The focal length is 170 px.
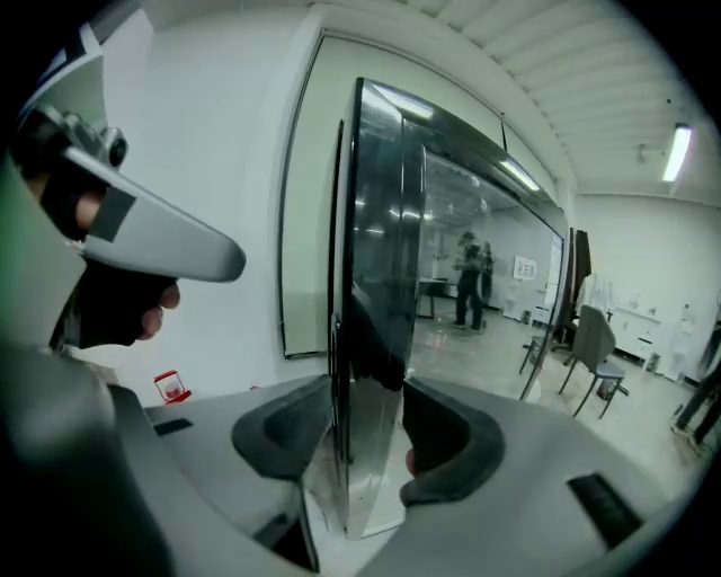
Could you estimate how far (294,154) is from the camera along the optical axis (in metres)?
0.597

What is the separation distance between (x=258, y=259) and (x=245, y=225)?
0.411 ft

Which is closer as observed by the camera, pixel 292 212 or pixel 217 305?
pixel 217 305

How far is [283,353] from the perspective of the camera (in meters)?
0.735

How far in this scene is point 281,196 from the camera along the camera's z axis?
61.0 cm

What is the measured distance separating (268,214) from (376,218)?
612 mm

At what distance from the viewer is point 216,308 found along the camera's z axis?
1.620ft

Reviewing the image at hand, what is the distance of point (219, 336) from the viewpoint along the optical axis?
0.507 m

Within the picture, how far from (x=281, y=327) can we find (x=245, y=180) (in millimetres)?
596

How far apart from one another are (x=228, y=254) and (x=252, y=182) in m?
0.588

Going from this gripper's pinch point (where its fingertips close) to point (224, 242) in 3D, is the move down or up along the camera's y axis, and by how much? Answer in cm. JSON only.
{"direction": "up", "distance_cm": 7.6}

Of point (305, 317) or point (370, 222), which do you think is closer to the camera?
point (370, 222)

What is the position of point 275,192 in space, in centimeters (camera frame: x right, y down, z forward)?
(-32.5, -36.3, 53.4)

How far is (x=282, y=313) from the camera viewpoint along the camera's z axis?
697 mm

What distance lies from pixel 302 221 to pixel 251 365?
24.97 inches

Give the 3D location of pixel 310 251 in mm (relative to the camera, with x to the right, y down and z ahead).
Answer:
(-229, -167, 702)

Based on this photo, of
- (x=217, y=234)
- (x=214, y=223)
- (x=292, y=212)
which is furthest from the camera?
(x=292, y=212)

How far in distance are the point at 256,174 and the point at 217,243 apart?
59.9cm

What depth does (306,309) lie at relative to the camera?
732 mm

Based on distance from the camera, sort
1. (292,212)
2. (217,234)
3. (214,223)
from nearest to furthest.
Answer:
(217,234)
(214,223)
(292,212)

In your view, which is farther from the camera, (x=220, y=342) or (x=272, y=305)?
(x=272, y=305)

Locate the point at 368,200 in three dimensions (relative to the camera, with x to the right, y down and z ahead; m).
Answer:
(0.003, -0.047, 0.082)

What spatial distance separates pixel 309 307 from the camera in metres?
0.736

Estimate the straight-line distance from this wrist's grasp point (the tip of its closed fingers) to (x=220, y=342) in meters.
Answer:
0.682

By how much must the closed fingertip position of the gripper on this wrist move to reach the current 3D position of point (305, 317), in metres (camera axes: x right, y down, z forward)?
(-0.253, 0.066, 0.629)

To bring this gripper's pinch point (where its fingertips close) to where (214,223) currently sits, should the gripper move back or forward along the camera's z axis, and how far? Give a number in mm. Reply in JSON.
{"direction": "forward", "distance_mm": 331}

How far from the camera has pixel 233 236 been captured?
1.538ft
